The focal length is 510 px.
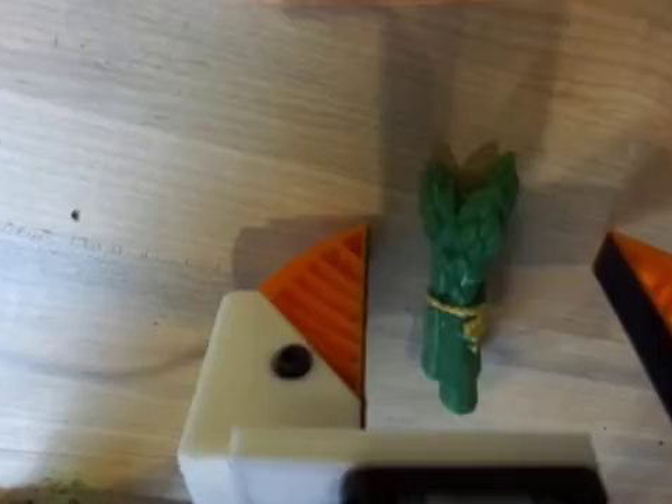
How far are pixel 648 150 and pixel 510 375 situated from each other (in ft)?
0.31

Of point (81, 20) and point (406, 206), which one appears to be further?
point (406, 206)

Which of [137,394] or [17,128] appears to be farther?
[137,394]

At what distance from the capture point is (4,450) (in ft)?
0.68

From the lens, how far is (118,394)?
0.20 m

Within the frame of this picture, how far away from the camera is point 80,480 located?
0.22 metres

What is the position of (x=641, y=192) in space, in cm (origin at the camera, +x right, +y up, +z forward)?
(10.0, 1.9, 16.3)

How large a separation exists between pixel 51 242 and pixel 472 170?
13.6cm

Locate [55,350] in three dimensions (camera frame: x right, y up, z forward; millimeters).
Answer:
(-100, -35, 185)

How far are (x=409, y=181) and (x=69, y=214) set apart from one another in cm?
10.7

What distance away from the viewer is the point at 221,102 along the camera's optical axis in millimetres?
148

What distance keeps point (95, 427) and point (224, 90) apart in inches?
5.61

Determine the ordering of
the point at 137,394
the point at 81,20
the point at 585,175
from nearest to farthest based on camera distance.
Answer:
the point at 81,20 → the point at 585,175 → the point at 137,394

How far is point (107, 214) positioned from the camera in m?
0.16

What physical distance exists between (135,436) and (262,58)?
0.15 m

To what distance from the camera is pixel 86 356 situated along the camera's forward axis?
187 mm

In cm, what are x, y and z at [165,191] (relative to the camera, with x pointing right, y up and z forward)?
(-5.2, 1.9, 16.0)

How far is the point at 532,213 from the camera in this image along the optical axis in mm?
164

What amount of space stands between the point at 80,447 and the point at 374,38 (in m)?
0.19

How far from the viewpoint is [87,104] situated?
0.484 feet

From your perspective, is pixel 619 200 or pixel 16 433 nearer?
pixel 619 200

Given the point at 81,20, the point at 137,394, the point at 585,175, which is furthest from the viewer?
the point at 137,394

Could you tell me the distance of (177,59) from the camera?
5.61 inches
